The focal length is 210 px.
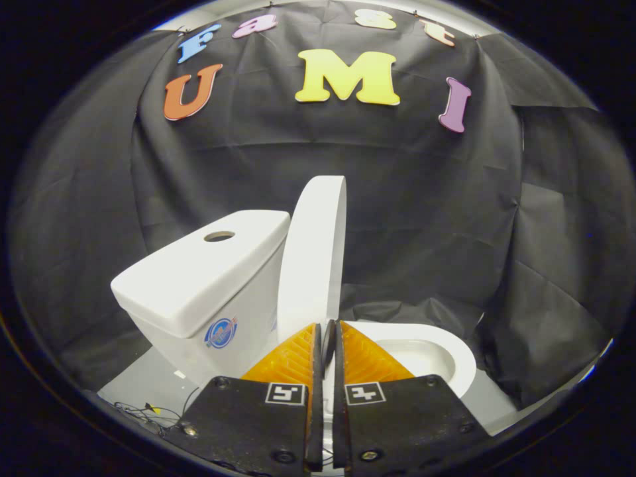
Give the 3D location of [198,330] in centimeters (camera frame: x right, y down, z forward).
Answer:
(-11.0, 9.4, 15.3)

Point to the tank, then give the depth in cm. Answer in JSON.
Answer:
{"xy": [201, 285], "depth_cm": 17.0}

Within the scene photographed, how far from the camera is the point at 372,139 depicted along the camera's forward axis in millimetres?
740

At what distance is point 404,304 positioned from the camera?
3.675 feet

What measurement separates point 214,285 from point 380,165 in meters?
0.810

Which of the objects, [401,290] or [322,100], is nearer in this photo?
[322,100]

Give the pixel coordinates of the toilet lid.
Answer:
(314, 255)

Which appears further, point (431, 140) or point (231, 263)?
point (431, 140)

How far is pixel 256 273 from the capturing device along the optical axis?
27.2cm

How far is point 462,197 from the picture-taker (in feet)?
2.626

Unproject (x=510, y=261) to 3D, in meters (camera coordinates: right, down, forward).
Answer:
(0.948, 0.126, 0.721)

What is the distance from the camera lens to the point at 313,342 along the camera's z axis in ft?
0.372

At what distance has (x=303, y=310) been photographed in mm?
140

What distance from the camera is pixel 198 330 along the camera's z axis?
153 mm

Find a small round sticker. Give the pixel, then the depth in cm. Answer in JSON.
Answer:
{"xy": [220, 332], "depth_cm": 18.6}

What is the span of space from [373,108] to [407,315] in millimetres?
1231

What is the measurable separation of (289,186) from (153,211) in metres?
0.773

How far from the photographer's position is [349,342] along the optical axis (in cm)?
11.3

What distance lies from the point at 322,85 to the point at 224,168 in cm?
57.8

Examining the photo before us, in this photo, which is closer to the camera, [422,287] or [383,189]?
[383,189]
